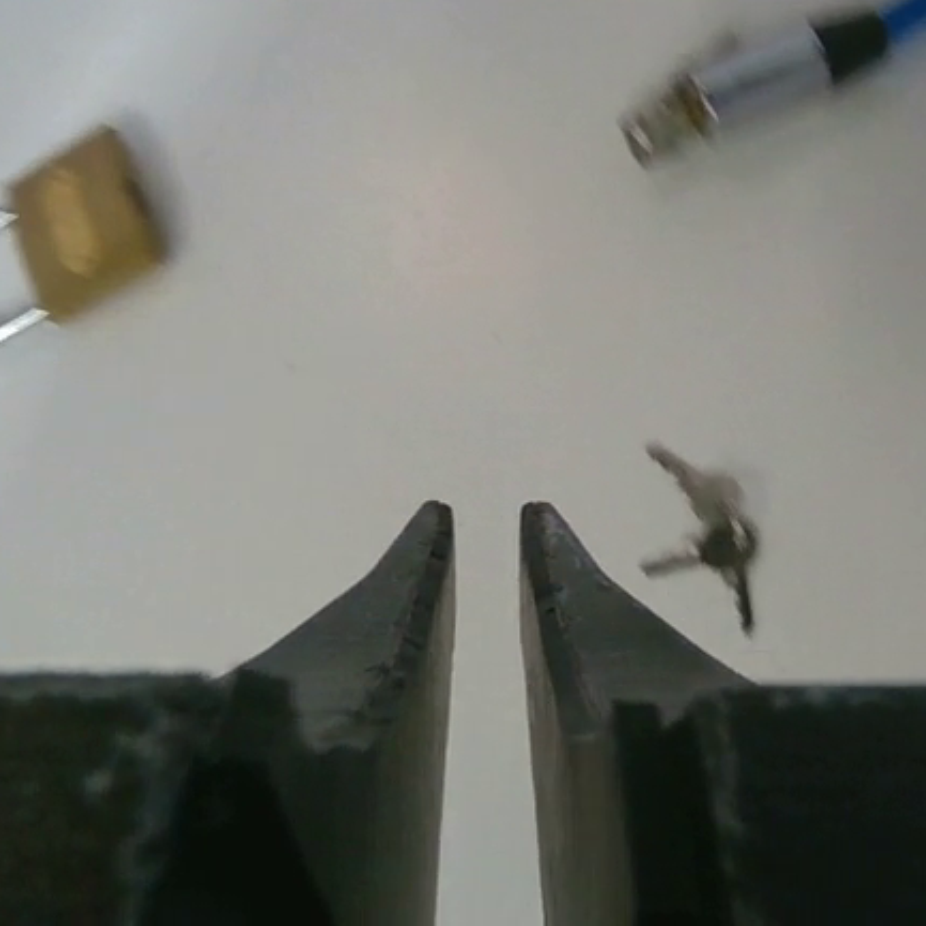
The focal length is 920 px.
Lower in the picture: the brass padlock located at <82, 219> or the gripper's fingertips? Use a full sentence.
The gripper's fingertips are lower in the picture.

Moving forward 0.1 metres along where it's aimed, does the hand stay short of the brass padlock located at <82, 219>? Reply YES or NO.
YES.

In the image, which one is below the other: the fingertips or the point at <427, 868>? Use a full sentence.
In the image, the point at <427, 868> is below the fingertips.

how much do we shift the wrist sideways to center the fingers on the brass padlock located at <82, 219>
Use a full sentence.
Measured left/right from the fingertips, the brass padlock located at <82, 219> sits 15.4 centimetres left.

